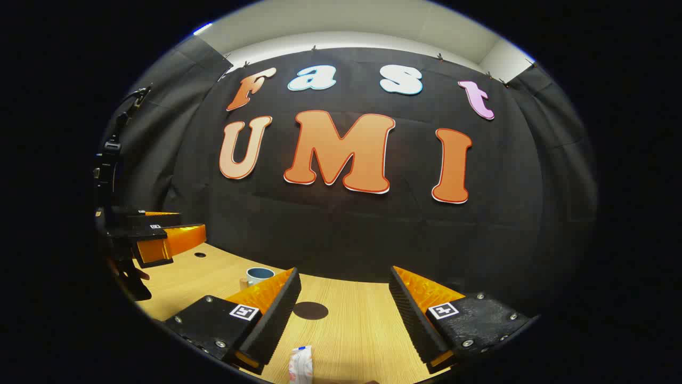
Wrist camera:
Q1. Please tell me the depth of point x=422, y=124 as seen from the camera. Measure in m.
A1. ~0.501 metres

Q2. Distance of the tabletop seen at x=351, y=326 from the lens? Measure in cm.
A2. ~27.9 centimetres

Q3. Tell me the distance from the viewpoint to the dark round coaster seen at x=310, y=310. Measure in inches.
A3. ~12.9 inches

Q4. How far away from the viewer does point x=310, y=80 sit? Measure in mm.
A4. ~575 millimetres

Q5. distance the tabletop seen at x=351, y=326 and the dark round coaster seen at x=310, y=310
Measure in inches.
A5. ~4.4 inches

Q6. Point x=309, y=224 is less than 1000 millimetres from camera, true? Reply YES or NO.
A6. YES

